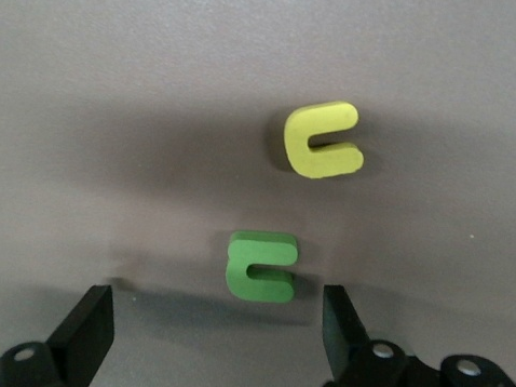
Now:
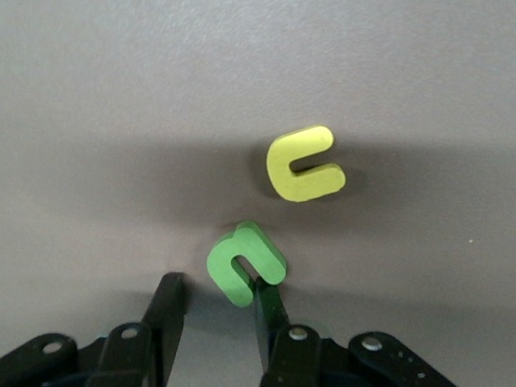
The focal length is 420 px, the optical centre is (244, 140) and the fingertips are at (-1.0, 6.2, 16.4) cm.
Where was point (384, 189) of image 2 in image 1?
[401, 174]
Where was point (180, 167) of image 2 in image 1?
[190, 127]
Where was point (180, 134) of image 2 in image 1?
[195, 91]
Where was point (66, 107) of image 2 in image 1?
[72, 45]
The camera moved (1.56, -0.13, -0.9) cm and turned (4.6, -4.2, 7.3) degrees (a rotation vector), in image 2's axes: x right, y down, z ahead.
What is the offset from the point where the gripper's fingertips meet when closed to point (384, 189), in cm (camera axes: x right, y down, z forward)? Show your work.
Match in image 1: (401, 174)
Lens distortion: small
Corrected for the turn = (401, 174) rotated by (-4.6, 4.2, -7.3) degrees = (444, 187)
Disparity in x = 444 - 384 = 60 px
Pixels from centre = 444 - 244 = 200 px
Depth = (focal length × move right - pixels from centre × move ahead) / disparity = (420 × 1.56 - 200 × (-0.9)) / 60 = (655.2 - (-180)) / 60 = 835.2 / 60 = 13.9 cm
Right of the camera = (x - centre x) × depth / focal length = (384 - 244) × 13.9 / 420 = 4.6 cm
Down from the camera = (y - centre y) × depth / focal length = (189 - 140) × 13.9 / 420 = 1.6 cm
From the fingertips = (right, down, depth) - fingertips = (4.6, 1.6, 13.9) - (-1.0, 6.2, 16.4) = (5.6, -4.6, -2.5) cm
Between the fingers? no
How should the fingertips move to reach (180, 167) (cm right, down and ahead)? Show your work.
Match in image 1: (190, 127)
Lens distortion: small
Corrected for the turn = (190, 127) rotated by (-4.6, 4.2, -7.3) degrees = (222, 166)
Disparity in x = 222 - 180 = 42 px
Pixels from centre = 222 - 244 = -22 px
Depth = (focal length × move right - pixels from centre × move ahead) / disparity = (420 × 1.56 - (-22) × (-0.9)) / 42 = (655.2 - 19.8) / 42 = 635.4 / 42 = 15.1 cm
Right of the camera = (x - centre x) × depth / focal length = (180 - 244) × 15.1 / 420 = -2.3 cm
Down from the camera = (y - centre y) × depth / focal length = (167 - 140) × 15.1 / 420 = 1.0 cm
From the fingertips = (right, down, depth) - fingertips = (-2.3, 1.0, 15.1) - (-1.0, 6.2, 16.4) = (-1.3, -5.2, -1.3) cm
Between the fingers? no
